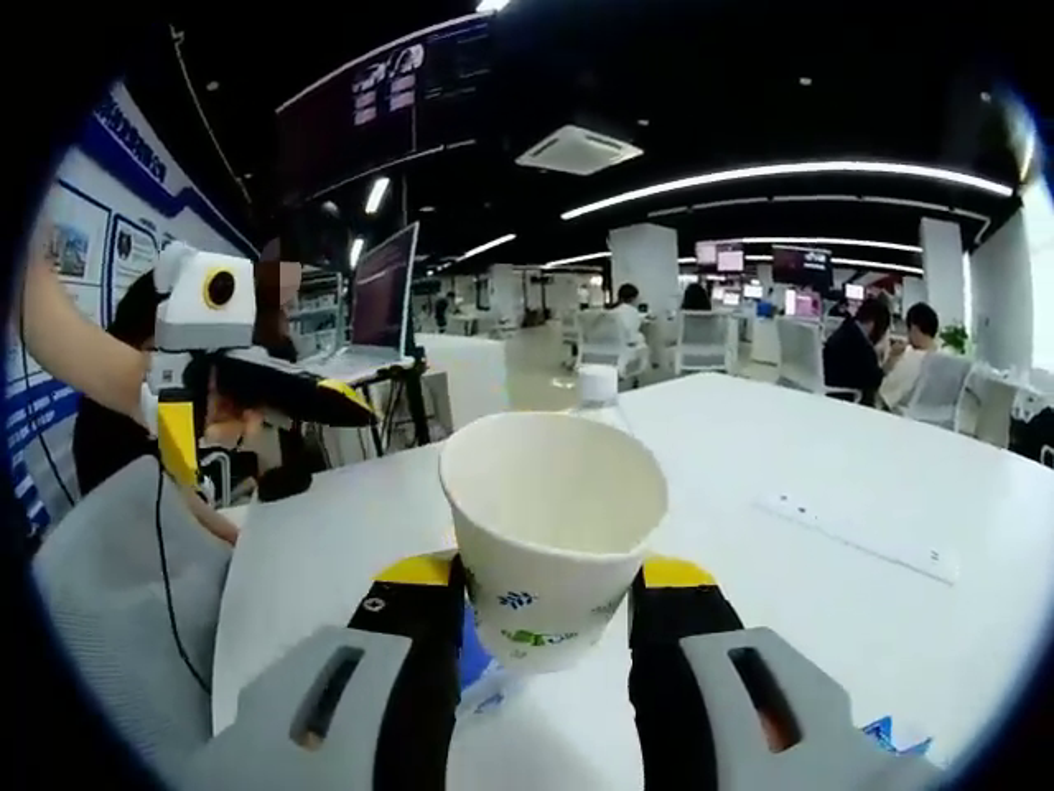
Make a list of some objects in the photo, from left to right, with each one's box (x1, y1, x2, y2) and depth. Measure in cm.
- computer monitor: [349, 222, 418, 354]; 61.8 cm
- blue plastic wrapper: [456, 603, 522, 720]; 16.3 cm
- ceiling air conditioner: [515, 125, 644, 176]; 262.3 cm
- white plastic bottle: [575, 364, 632, 433]; 24.0 cm
- gray mesh chair: [578, 310, 646, 379]; 287.7 cm
- gray mesh chair: [675, 311, 738, 376]; 261.4 cm
- computer monitor: [695, 242, 718, 265]; 307.0 cm
- computer monitor: [716, 244, 744, 272]; 285.2 cm
- gray mesh chair: [776, 316, 861, 402]; 155.8 cm
- computer monitor: [795, 292, 822, 318]; 241.0 cm

